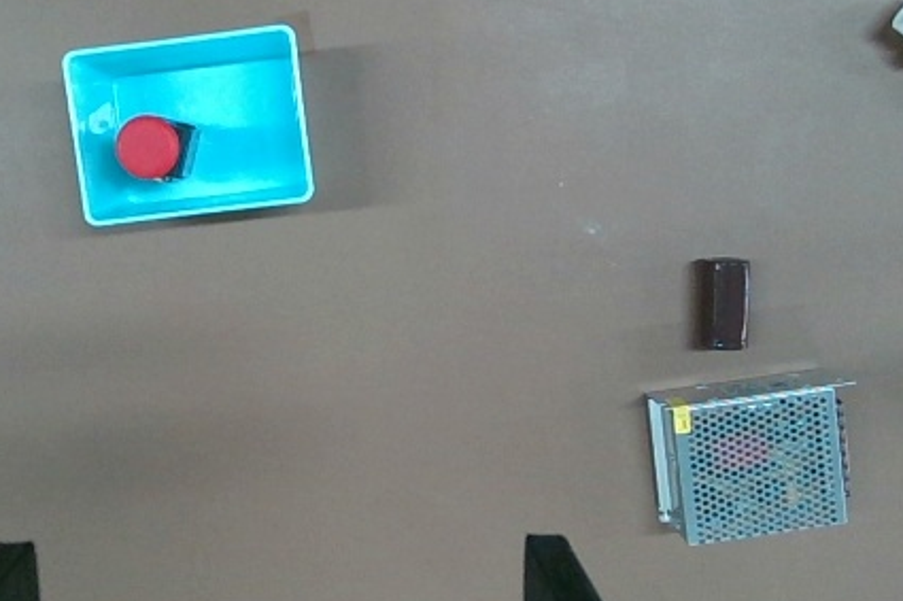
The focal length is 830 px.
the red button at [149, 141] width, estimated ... 3.8 cm
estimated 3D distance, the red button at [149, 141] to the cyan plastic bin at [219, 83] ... 9.7 cm
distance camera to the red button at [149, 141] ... 49.0 cm
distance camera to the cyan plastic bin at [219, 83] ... 56.7 cm
